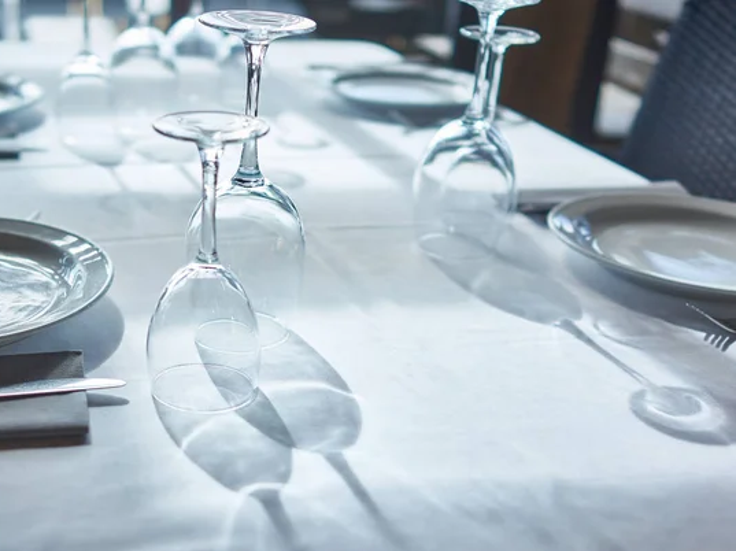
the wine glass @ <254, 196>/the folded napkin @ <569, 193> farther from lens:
the folded napkin
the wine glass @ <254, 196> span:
20 cm
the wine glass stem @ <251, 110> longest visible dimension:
8 cm
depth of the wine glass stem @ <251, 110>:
87 cm
